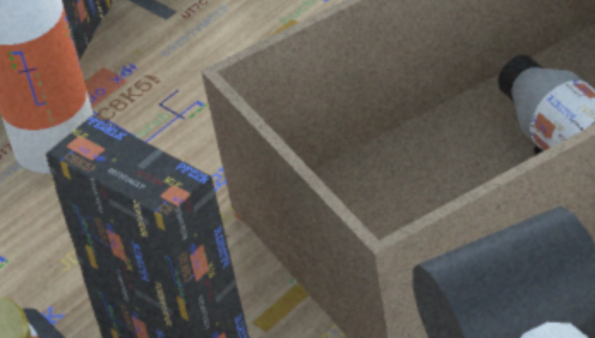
If I'm looking through this camera, how far away is the surface at column 79, row 114?
Answer: 136 cm
If I'm looking through this camera, how far away is the surface at column 482, row 170?
Answer: 132 cm
If I'm looking through this camera, how far away is the surface at column 155, row 311?
Answer: 117 cm
If I'm looking through this camera, how far away is the surface at column 534, row 74?
Answer: 131 cm
If I'm looking through this camera, how far away is the surface at column 388, row 208?
Answer: 130 cm
If I'm looking through this camera, how far away is the surface at column 453, row 127?
Answer: 135 cm
